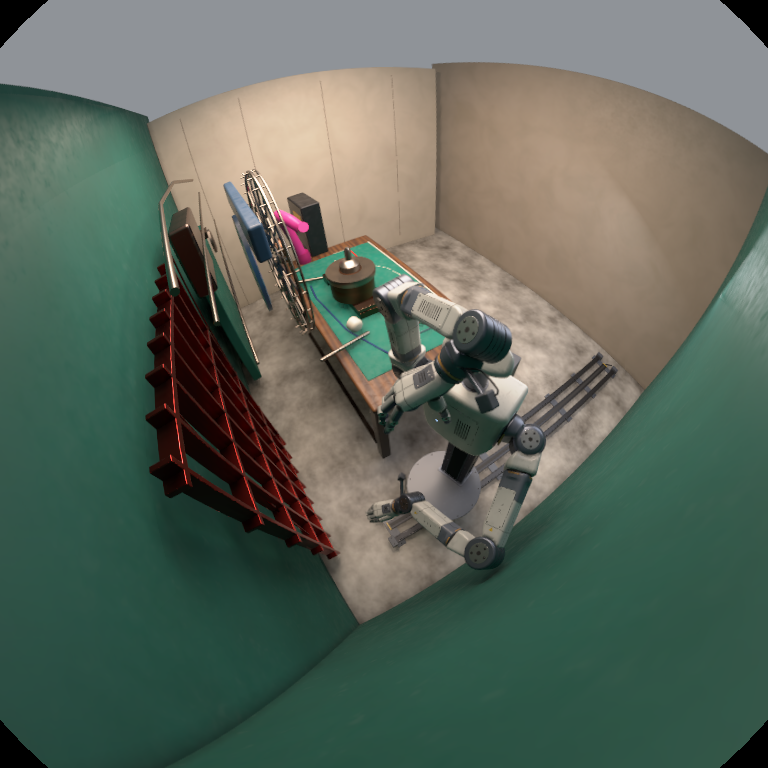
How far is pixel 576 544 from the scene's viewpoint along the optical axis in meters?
0.401

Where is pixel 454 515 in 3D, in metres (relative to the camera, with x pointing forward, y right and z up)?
(1.647, 0.410, -0.765)

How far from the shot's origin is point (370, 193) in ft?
10.281

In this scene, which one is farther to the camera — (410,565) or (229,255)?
(229,255)

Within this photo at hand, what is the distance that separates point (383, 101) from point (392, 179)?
1.000 m

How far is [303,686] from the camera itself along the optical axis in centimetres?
43.2

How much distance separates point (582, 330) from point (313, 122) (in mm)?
3511

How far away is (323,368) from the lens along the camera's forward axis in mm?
2700

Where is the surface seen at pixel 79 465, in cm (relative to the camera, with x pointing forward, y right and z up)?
(31.6, -50.3, -13.5)

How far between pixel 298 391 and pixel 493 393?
2343mm

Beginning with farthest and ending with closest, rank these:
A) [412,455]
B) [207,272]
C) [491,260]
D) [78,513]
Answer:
[491,260]
[412,455]
[207,272]
[78,513]

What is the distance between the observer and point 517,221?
2860mm

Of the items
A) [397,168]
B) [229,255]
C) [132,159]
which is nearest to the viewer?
[132,159]

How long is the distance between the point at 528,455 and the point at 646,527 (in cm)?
55.6

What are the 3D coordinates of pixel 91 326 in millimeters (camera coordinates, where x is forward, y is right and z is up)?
(484, -692, 136)

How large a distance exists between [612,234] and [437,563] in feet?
9.749

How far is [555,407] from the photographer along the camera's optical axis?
7.450 feet

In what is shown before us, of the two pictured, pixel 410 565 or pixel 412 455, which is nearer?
pixel 410 565

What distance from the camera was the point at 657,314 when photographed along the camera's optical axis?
1884 millimetres

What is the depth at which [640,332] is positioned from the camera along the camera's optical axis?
2130 mm

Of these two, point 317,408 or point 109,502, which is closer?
point 109,502

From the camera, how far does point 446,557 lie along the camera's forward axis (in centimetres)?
172.2

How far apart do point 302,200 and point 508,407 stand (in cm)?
240.7
